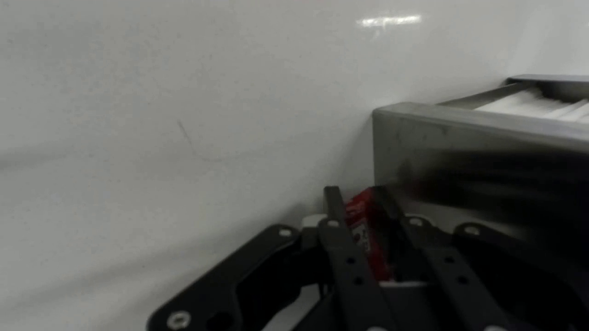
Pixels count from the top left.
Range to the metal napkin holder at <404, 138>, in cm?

16.6

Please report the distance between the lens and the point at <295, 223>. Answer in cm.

18.2

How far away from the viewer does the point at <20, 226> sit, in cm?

12.5

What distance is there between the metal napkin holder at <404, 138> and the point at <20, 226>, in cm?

16.4

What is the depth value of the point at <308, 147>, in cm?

17.2

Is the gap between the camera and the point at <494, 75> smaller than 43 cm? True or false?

true

